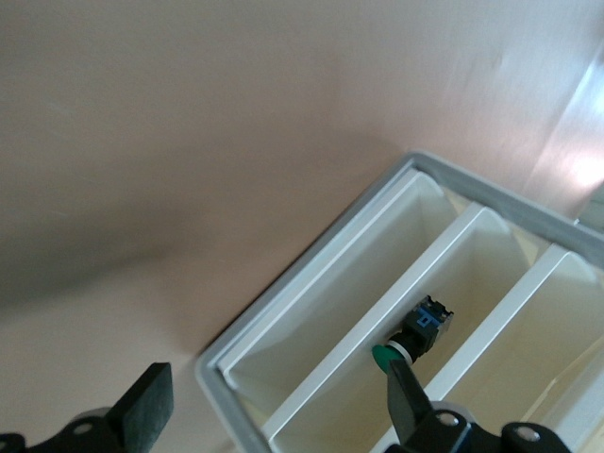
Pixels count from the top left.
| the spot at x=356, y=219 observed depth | 32.7 centimeters. |
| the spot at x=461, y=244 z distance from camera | 31.8 centimeters. |
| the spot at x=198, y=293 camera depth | 27.8 centimeters. |
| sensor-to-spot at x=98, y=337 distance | 24.1 centimeters. |
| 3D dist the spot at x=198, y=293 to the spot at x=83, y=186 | 12.2 centimeters. |
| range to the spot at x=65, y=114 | 16.1 centimeters. |
